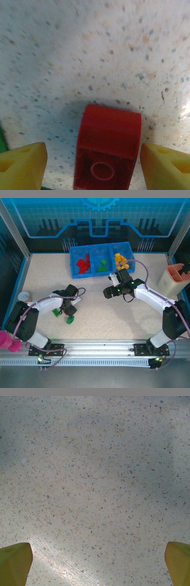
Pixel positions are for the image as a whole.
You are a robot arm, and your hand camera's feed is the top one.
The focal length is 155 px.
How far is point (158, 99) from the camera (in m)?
0.09
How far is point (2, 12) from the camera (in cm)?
9.1
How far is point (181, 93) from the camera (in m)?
0.08
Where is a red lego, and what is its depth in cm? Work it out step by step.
Location: (108, 148)
Edge pixels: (77, 146), (138, 153)
Size in pixels = sqrt((138 - 77)**2 + (153 - 146)**2) = 61 px
Actual size ~ 3.2 cm
Distance from the camera = focal length * actual size / size in pixels = 155 * 3.2 / 61 = 8.1 cm
